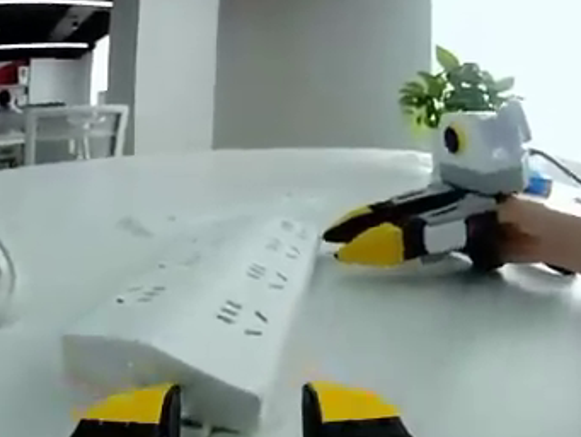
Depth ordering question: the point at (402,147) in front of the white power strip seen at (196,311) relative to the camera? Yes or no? no
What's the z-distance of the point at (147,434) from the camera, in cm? about 7.0cm
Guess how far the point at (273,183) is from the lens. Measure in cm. about 58.0cm
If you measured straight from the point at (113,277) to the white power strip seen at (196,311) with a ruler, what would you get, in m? about 0.114m
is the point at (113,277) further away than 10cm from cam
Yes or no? yes
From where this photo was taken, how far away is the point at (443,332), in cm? about 19.9cm
